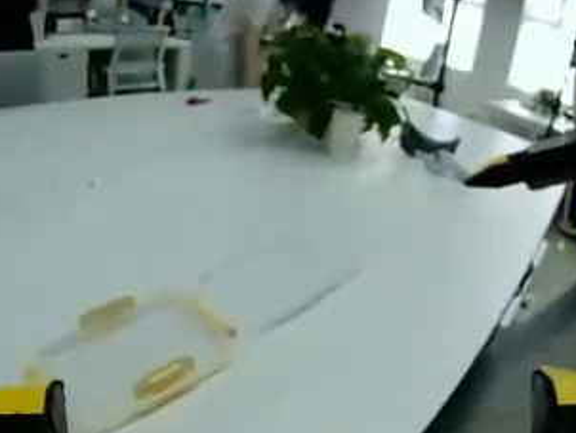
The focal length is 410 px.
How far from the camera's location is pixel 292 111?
98.6 cm

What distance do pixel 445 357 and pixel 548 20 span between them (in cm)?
594.4

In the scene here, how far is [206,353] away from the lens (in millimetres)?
363

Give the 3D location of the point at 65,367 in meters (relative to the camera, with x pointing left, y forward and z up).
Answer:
(0.199, 0.306, -0.137)

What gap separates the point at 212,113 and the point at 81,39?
255.6 centimetres

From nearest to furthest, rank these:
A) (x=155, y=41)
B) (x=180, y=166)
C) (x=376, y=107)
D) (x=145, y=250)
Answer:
1. (x=145, y=250)
2. (x=180, y=166)
3. (x=376, y=107)
4. (x=155, y=41)

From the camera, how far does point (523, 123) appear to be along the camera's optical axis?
332.3 centimetres

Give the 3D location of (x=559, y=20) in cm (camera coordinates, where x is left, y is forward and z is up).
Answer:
(-376.8, 419.1, 267.8)

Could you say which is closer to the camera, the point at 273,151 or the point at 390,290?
the point at 390,290

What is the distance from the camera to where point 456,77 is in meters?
5.30

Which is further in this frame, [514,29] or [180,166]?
[514,29]

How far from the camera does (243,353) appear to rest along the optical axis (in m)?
0.37

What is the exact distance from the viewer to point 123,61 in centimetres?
281.6

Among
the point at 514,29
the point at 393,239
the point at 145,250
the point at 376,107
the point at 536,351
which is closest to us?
the point at 536,351

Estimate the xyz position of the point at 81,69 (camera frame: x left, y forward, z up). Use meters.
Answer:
(1.568, 2.619, 1.079)

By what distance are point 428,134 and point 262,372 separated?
4.010ft

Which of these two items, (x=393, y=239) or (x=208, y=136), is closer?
(x=393, y=239)

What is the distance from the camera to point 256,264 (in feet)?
1.69

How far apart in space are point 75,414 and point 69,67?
297.3cm

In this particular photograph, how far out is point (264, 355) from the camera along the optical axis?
14.73 inches

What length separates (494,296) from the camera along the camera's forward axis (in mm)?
519

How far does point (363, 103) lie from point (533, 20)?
5409mm

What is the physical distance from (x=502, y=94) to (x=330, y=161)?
205.64 inches
